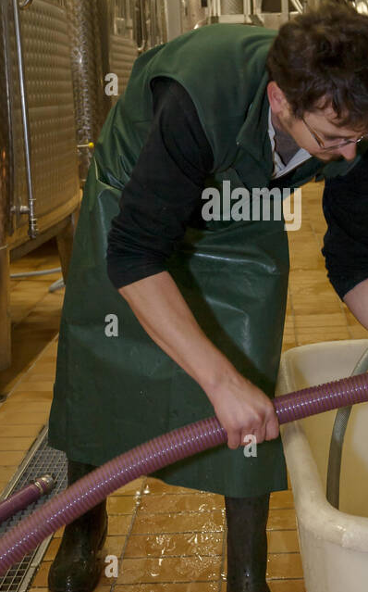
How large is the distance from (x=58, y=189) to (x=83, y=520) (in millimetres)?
1877

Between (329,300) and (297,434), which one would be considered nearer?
(297,434)

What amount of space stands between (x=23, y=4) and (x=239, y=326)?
167 centimetres

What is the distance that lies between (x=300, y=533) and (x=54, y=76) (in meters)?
2.54

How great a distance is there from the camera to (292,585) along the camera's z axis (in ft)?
5.69

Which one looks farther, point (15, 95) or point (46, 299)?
point (46, 299)

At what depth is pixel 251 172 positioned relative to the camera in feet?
4.42

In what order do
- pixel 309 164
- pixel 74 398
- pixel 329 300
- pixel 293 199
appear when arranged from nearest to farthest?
1. pixel 309 164
2. pixel 74 398
3. pixel 329 300
4. pixel 293 199

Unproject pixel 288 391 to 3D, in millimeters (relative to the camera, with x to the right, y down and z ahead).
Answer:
(168, 153, 1486)

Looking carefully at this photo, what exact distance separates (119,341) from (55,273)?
3063mm

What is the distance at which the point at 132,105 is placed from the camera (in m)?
1.48

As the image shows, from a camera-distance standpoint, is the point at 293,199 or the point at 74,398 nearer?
the point at 74,398

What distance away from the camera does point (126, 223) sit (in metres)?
1.27

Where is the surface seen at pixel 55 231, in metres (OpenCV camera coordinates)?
(-0.48, -0.24, 3.47)

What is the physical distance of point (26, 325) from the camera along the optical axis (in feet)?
12.1

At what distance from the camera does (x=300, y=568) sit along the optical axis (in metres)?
1.79

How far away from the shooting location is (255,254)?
149cm

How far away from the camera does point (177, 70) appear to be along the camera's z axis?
4.18 ft

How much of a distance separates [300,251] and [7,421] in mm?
2742

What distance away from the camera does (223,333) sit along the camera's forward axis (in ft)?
4.97

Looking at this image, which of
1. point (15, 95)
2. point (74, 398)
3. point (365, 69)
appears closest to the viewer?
point (365, 69)

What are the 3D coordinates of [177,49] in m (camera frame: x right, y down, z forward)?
(-0.01, -0.36, 1.34)

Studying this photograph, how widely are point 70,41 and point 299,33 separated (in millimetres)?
2818
